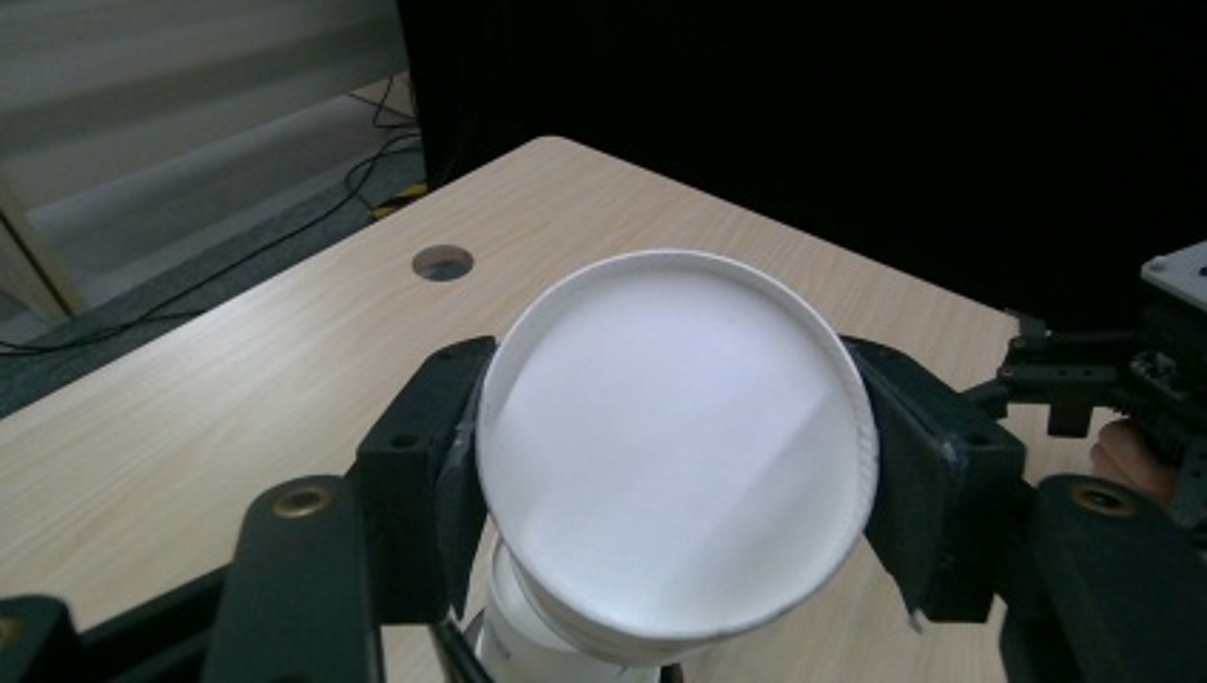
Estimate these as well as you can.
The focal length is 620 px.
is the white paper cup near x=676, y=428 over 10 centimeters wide nope
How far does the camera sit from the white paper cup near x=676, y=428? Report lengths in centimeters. about 7.6 centimeters
